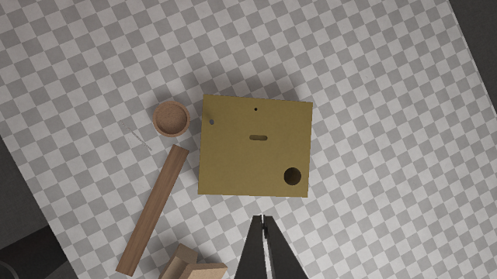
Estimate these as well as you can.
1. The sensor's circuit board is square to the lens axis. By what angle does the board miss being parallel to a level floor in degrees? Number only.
7
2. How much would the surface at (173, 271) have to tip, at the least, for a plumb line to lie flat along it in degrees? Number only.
90
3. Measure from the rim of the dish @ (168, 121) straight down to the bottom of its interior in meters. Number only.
0.016
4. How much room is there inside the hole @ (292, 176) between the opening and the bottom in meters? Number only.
0.050
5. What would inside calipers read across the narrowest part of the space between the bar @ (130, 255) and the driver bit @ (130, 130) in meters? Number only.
0.029
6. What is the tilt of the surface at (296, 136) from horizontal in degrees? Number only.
0
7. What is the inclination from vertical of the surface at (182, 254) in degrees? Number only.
0
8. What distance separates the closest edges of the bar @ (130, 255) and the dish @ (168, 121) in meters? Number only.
0.014
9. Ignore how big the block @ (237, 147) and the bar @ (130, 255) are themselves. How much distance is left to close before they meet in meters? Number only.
0.022
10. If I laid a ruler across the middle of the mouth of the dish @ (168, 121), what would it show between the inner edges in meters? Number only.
0.052
